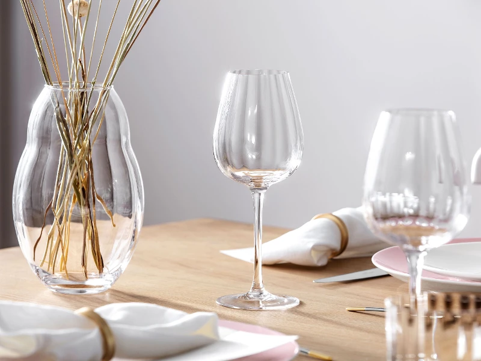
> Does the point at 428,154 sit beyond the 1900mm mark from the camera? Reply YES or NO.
NO.
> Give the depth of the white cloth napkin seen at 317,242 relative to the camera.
Around 1162mm.
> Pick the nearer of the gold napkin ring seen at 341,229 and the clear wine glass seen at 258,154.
The clear wine glass.
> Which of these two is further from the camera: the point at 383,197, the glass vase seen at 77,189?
The glass vase seen at 77,189.
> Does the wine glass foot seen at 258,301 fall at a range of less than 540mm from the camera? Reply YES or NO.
NO.
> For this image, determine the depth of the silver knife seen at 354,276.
Around 1100mm.
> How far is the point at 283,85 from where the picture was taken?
Around 1001mm.
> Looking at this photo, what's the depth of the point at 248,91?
Around 991mm.
